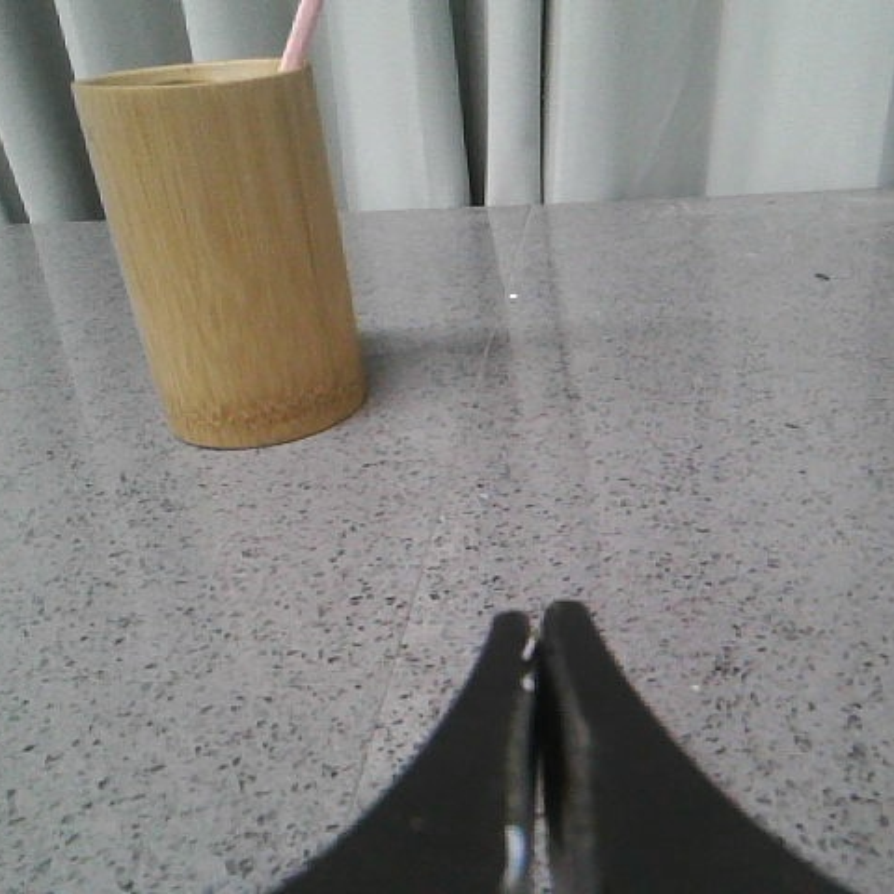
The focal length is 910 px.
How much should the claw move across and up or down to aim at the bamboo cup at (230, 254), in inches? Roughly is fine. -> 4 to the left, 1 up
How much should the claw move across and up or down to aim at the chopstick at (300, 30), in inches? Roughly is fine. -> 3 to the left, 3 up
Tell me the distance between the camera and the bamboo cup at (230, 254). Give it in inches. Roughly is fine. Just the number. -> 12
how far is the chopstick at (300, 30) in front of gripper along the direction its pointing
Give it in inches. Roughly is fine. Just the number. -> 10
